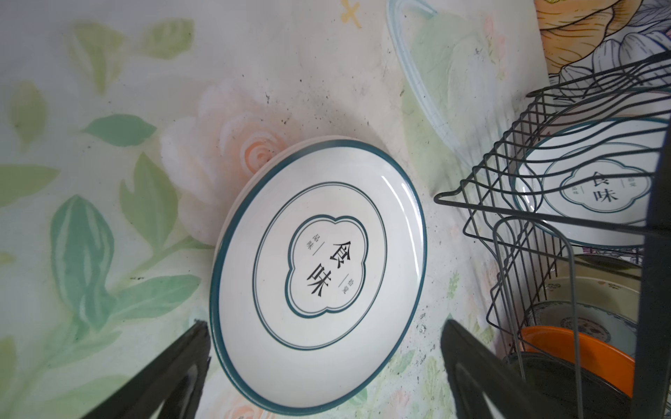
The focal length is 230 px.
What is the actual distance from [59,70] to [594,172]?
20.09 inches

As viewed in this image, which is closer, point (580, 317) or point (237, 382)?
point (237, 382)

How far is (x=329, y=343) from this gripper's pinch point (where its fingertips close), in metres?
0.092

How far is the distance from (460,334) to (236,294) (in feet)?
0.361

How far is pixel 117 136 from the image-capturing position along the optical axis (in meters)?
0.123

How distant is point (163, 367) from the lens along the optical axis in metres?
0.069

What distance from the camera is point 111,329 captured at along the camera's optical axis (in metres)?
0.128

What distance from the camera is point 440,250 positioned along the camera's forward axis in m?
0.282

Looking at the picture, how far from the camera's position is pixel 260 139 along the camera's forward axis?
0.161m

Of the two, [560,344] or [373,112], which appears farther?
[560,344]

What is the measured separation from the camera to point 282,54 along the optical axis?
164 mm

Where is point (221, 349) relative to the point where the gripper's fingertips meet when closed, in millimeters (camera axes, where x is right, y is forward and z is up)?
(-55, 31, -23)

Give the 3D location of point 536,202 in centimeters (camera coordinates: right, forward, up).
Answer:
(32.2, 36.1, -0.2)

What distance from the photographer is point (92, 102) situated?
0.117 m

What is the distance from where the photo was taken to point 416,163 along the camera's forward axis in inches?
9.67

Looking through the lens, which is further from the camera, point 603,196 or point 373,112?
point 603,196

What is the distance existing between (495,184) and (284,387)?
0.342 meters

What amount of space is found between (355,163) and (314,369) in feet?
0.447

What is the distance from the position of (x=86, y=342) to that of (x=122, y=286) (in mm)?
30

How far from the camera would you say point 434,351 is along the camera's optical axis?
293 mm

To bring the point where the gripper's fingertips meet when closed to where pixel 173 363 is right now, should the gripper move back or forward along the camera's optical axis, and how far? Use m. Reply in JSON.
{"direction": "back", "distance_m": 0.023}

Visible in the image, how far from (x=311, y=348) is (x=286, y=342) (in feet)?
0.068

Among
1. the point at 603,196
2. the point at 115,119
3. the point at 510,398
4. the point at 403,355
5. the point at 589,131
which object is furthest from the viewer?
the point at 603,196

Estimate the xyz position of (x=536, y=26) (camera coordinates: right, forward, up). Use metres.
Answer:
(0.330, 0.370, 0.258)

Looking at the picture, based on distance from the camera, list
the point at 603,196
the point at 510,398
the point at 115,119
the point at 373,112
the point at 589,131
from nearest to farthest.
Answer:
the point at 510,398 < the point at 115,119 < the point at 373,112 < the point at 589,131 < the point at 603,196

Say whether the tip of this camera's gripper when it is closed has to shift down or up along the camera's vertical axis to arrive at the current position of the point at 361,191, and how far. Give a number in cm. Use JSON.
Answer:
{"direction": "up", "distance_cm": 5.8}

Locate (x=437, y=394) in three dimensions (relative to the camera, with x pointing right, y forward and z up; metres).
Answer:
(0.143, 0.305, -0.233)
